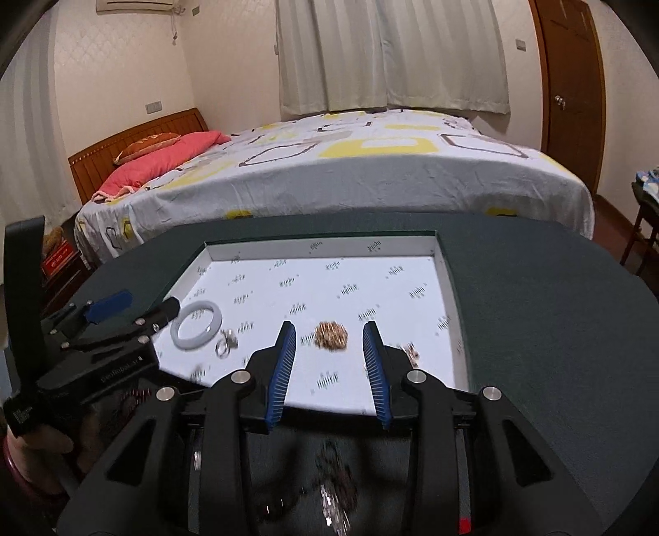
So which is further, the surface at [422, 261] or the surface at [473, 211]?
The surface at [473, 211].
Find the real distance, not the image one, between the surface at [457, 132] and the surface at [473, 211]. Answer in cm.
43.2 centimeters.
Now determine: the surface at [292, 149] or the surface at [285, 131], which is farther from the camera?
The surface at [285, 131].
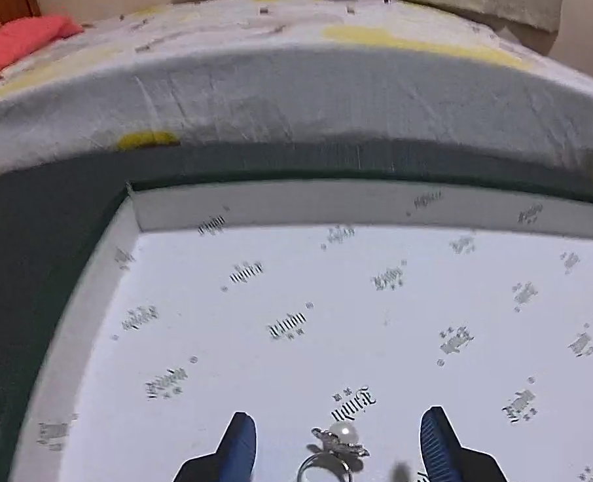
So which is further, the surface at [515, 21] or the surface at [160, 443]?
The surface at [515, 21].
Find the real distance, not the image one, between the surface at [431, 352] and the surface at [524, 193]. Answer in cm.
13.0 centimeters.
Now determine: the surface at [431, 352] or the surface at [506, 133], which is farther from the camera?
The surface at [506, 133].
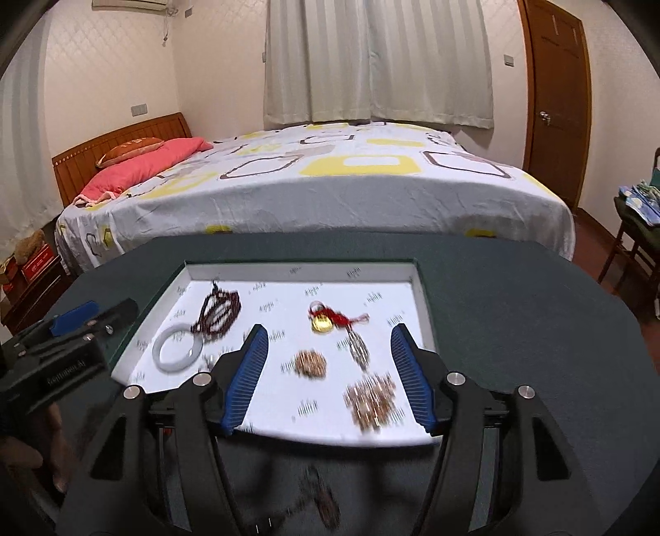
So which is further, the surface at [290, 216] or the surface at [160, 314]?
The surface at [290, 216].
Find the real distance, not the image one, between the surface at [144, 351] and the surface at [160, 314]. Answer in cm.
5.7 centimeters.
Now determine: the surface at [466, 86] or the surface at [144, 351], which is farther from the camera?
The surface at [466, 86].
